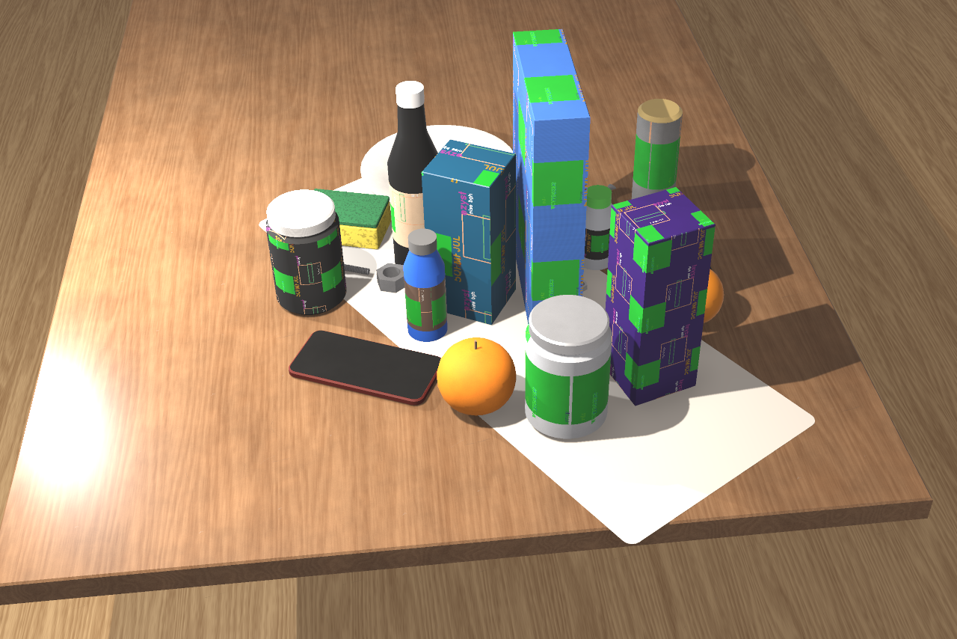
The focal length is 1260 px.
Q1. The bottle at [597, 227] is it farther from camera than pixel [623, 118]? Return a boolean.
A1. False

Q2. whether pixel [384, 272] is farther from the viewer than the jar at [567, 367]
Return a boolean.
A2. True

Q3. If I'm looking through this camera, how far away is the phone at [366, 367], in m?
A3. 1.33 m

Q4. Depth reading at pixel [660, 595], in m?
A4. 2.07 m

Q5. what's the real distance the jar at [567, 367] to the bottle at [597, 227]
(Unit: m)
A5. 0.29 m

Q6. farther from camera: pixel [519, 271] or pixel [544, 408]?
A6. Pixel [519, 271]

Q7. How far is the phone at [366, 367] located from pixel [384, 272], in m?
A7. 0.16 m

